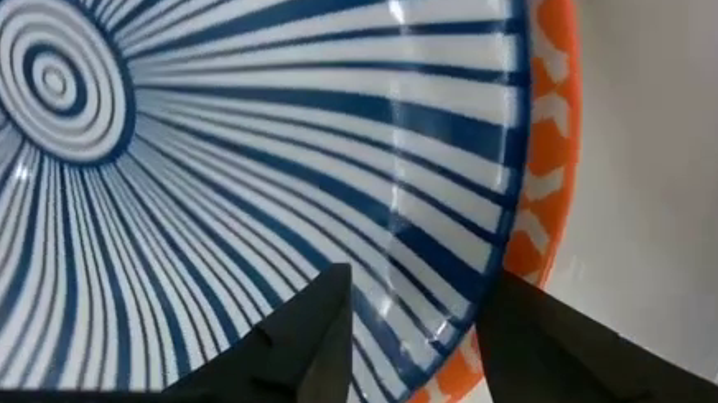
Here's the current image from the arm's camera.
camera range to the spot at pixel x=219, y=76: 0.12m.
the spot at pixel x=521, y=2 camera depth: 0.09m.
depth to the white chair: White chair not visible.
